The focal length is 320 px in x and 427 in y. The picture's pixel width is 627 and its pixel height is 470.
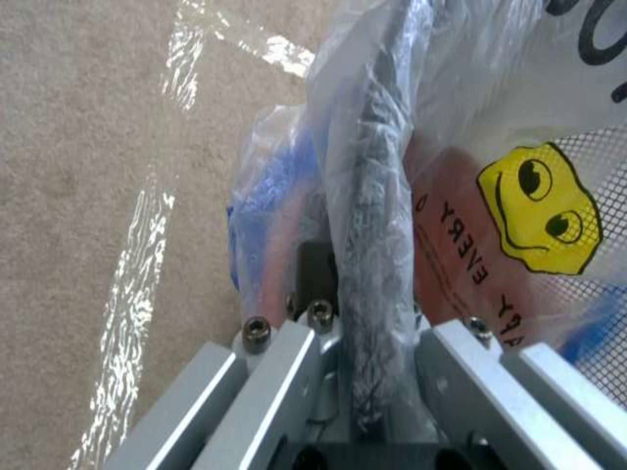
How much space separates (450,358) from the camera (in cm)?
8.1

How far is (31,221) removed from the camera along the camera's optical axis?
29.8 centimetres

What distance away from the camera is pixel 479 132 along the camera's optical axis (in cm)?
17.8

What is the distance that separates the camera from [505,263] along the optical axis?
21.2 centimetres

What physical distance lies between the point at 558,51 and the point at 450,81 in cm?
4.7

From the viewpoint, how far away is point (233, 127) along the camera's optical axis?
1.326 ft

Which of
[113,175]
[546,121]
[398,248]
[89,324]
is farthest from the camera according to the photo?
[113,175]

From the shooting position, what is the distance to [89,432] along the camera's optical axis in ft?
0.905

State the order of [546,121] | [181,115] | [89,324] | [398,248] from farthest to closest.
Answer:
[181,115], [89,324], [546,121], [398,248]

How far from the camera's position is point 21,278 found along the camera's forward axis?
0.930 feet

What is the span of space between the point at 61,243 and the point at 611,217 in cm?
41.7

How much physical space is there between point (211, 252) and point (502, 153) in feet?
0.935

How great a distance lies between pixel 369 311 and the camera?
3.71 inches

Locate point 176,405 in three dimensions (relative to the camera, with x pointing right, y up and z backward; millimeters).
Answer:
(-31, -29, -72)

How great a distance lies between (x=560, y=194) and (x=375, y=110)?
0.464ft

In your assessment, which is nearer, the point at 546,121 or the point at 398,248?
the point at 398,248

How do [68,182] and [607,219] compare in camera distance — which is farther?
[68,182]

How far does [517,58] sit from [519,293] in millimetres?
119

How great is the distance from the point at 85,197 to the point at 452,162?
338 millimetres

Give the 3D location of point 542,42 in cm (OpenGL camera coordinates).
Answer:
(9.9, 6.2, -13.9)

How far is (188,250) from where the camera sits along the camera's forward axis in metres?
0.348

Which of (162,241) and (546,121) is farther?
(162,241)

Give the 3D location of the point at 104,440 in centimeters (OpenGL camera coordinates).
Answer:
(-18.3, -13.4, -27.8)
